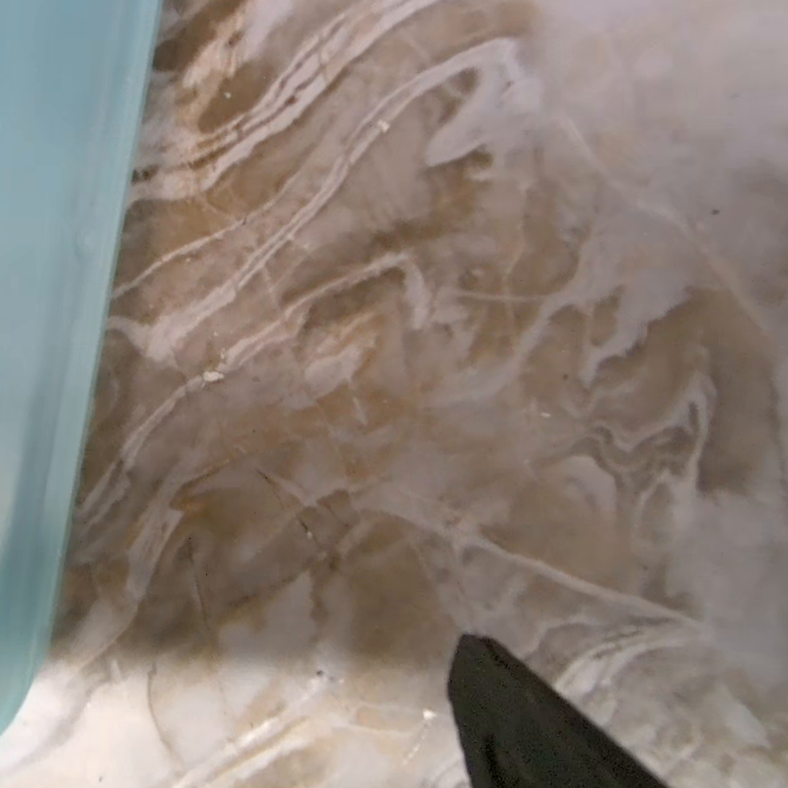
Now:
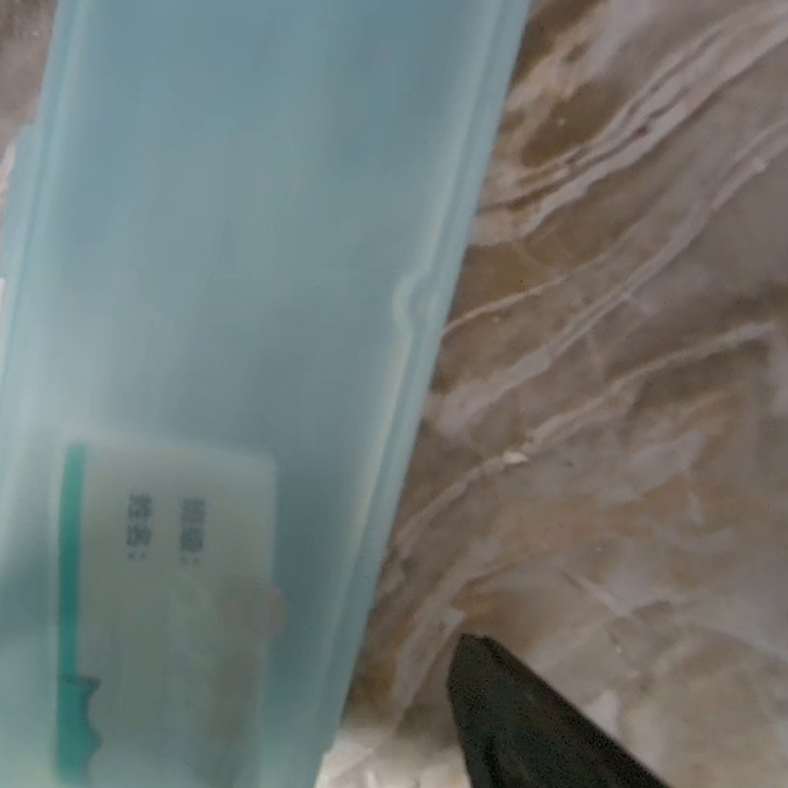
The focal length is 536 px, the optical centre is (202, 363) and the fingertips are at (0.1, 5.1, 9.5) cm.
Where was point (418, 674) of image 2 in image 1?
[148, 569]
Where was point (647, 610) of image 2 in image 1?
[329, 499]
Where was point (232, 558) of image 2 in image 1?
out of view
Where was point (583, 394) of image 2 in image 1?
[263, 319]
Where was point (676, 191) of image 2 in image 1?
[321, 148]
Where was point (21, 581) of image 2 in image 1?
out of view
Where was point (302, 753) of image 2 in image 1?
[17, 628]
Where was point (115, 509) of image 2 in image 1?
out of view
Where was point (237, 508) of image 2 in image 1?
out of view
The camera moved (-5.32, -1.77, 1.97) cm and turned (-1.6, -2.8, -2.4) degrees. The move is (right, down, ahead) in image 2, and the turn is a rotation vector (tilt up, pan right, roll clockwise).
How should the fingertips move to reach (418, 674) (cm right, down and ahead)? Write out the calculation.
Match in image 1: (148, 569)
Lens distortion: small
Corrected for the turn = (148, 569) rotated by (1.6, 2.8, 2.4) degrees = (167, 549)
Disparity in x = 167 - 418 = -251 px
Pixels from centre = 167 - 202 = -35 px
Depth = (focal length * move right - pixels from centre * move ahead) / disparity = (536 * (-5.32) - (-35) * 1.97) / (-251) = (-2851.52 - (-68.95)) / (-251) = -2782.57 / (-251) = 11.1 cm
Right of the camera ≈ 4.5 cm
Down from the camera ≈ 6.0 cm
Offset = (right, down, depth) - fingertips = (4.5, 6.0, 11.1) - (0.1, 5.1, 9.5) = (4.4, 0.9, 1.6) cm
Between the fingers? maybe
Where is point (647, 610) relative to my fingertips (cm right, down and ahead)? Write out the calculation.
Match in image 1: (329, 499)
Lens distortion: small
Corrected for the turn = (329, 499) rotated by (1.6, 2.8, 2.4) degrees = (350, 491)
Disparity in x = 350 - 647 = -297 px
Pixels from centre = 350 - 202 = 148 px
Depth = (focal length * move right - pixels from centre * move ahead) / disparity = (536 * (-5.32) - 148 * 1.97) / (-297) = (-2851.52 - 291.56) / (-297) = -3143.08 / (-297) = 10.6 cm
Right of the camera ≈ 8.8 cm
Down from the camera ≈ 4.6 cm
Offset = (right, down, depth) - fingertips = (8.8, 4.6, 10.6) - (0.1, 5.1, 9.5) = (8.7, -0.5, 1.1) cm
Between the fingers? no
